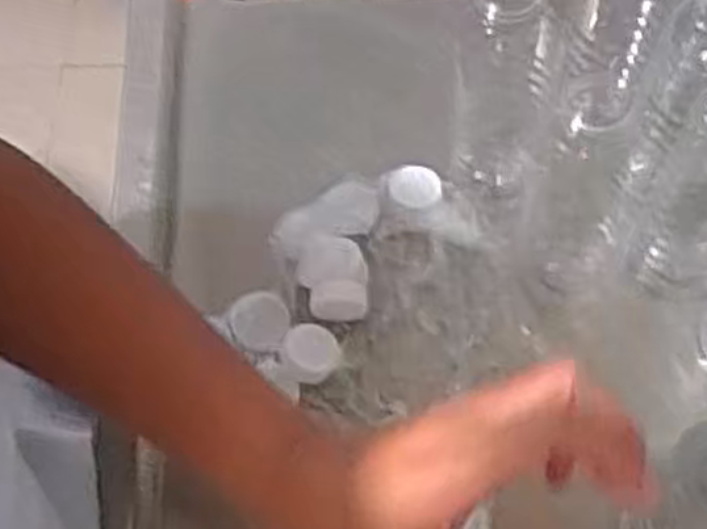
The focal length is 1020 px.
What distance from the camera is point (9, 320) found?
0.419m

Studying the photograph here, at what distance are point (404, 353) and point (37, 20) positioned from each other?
4.688 ft

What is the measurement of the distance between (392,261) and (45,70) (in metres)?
1.348

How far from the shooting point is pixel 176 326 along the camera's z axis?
419mm

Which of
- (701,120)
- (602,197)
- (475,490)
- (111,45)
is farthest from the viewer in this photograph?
(111,45)

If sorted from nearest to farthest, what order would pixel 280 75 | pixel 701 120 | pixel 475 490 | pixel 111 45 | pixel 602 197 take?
1. pixel 475 490
2. pixel 701 120
3. pixel 602 197
4. pixel 280 75
5. pixel 111 45

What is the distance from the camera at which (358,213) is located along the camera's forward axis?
590 millimetres

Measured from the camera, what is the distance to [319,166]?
24.52 inches

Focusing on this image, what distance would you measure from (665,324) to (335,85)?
24.3 cm

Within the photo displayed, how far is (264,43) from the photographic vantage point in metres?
0.662

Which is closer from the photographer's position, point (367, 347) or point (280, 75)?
point (367, 347)

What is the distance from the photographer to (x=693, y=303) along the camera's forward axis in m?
0.568

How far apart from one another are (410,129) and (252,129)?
0.337ft

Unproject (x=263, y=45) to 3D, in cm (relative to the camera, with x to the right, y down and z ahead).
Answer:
(-5.9, -14.5, 66.1)

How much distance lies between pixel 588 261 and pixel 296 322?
0.168 meters

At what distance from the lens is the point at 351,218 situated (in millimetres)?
585

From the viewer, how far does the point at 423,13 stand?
65.2 centimetres

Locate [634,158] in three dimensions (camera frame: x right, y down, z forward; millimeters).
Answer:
(153, -58, 559)

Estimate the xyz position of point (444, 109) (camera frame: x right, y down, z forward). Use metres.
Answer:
(0.055, -0.093, 0.606)

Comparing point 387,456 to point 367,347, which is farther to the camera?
point 367,347

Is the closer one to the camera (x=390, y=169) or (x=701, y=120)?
(x=701, y=120)

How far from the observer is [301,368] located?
544 millimetres
